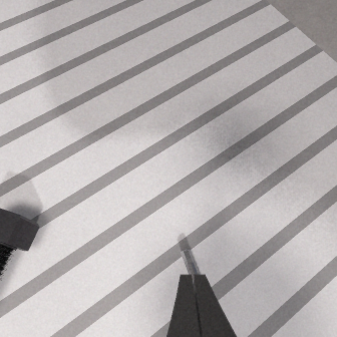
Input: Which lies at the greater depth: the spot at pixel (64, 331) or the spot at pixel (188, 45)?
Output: The spot at pixel (188, 45)
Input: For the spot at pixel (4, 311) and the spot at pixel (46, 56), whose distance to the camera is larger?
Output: The spot at pixel (46, 56)
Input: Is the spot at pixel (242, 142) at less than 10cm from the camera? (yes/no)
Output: No
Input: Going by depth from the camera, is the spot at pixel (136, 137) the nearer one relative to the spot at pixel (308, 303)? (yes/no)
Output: No
